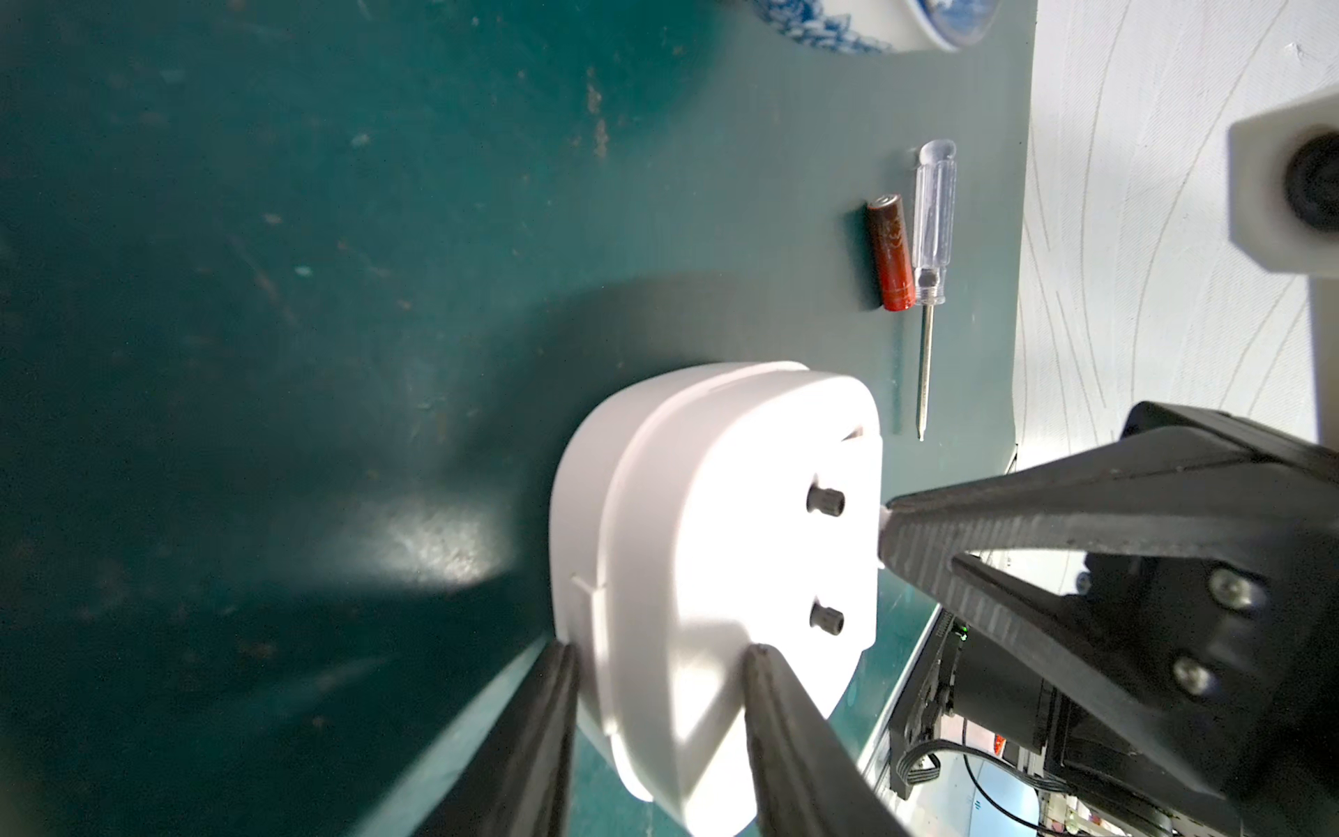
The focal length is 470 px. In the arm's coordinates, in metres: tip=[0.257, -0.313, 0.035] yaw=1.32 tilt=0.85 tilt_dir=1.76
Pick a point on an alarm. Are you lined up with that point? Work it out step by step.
Alarm: pixel (690, 552)
Spot straight below the gripper: (664, 671)
Gap right in the picture ≈ -0.008 m, ignoring height (the point only appears right of the landing spot because of the viewpoint)
Gap up in the picture ≈ 0.030 m
Picture right, in the arm's axes = (cos(yaw), sin(yaw)) = (cos(1.32), sin(1.32)) = (0.248, 0.969)
Picture up, in the arm's axes = (-sin(yaw), cos(yaw)) = (-0.969, 0.248)
Move = gap right × picture right + gap up × picture up = -0.008 × (0.248, 0.969) + 0.030 × (-0.969, 0.248) = (-0.031, 0.000) m
Goal = tip + move = (0.257, -0.313) + (-0.031, 0.000) = (0.226, -0.313) m
Length of the move = √((-0.031)² + 0.000²) = 0.031 m
Lined up (within 0.02 m)? 0.031 ≥ 0.02, so no
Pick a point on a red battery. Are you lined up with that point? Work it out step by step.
Red battery: pixel (890, 251)
Spot straight below the gripper: (664, 671)
Gap right in the picture ≈ 0.153 m
Gap up in the picture ≈ 0.096 m
Picture right, in the arm's axes = (cos(yaw), sin(yaw)) = (cos(1.32), sin(1.32)) = (0.248, 0.969)
Picture up, in the arm's axes = (-sin(yaw), cos(yaw)) = (-0.969, 0.248)
Move = gap right × picture right + gap up × picture up = 0.153 × (0.248, 0.969) + 0.096 × (-0.969, 0.248) = (-0.055, 0.172) m
Goal = tip + move = (0.257, -0.313) + (-0.055, 0.172) = (0.202, -0.141) m
Length of the move = √((-0.055)² + 0.172²) = 0.181 m
Lined up (within 0.02 m)? 0.181 ≥ 0.02, so no
